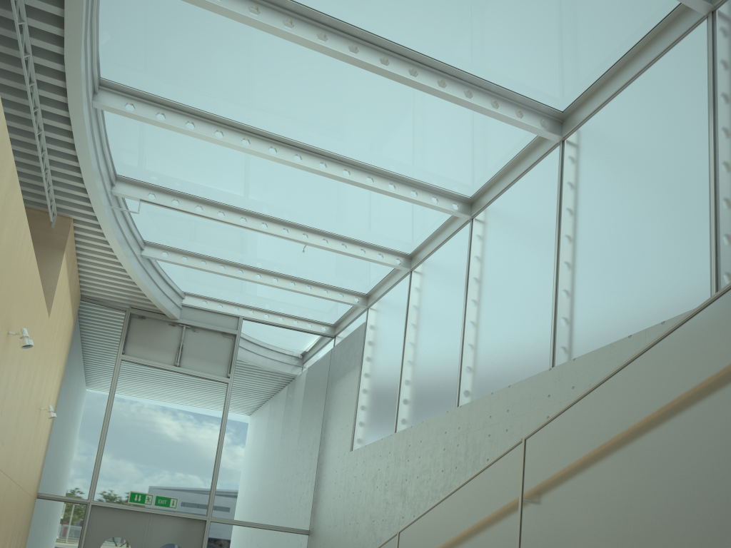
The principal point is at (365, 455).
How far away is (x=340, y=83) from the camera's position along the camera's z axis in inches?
235

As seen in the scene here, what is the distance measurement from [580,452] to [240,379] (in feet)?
30.9

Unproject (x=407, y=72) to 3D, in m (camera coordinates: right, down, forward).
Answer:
(0.39, -3.55, 5.62)

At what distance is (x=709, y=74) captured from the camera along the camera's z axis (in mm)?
4649

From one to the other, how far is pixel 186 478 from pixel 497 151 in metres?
7.31

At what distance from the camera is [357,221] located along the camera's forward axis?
8.50m

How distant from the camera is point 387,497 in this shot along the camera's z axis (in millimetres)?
8638

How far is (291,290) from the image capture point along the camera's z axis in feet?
34.2

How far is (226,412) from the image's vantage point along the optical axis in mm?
11350

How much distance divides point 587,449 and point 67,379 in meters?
9.78

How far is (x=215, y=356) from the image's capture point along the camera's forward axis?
11.5 m

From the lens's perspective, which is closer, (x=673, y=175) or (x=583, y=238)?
(x=673, y=175)

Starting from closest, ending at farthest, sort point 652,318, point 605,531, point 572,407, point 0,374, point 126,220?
point 605,531
point 572,407
point 652,318
point 0,374
point 126,220

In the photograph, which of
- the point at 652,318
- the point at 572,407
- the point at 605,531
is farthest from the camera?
the point at 652,318

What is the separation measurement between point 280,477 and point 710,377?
32.0 feet

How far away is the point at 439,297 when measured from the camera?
8325 millimetres

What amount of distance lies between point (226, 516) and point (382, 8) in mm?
8177

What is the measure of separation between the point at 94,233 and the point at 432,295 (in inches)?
187

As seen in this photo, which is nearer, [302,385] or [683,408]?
[683,408]

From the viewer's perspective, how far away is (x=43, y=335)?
741 centimetres

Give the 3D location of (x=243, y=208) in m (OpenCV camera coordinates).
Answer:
(-1.69, -3.40, 8.35)

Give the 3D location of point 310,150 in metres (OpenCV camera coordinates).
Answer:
(-0.64, -3.52, 7.01)

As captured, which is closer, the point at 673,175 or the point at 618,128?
the point at 673,175
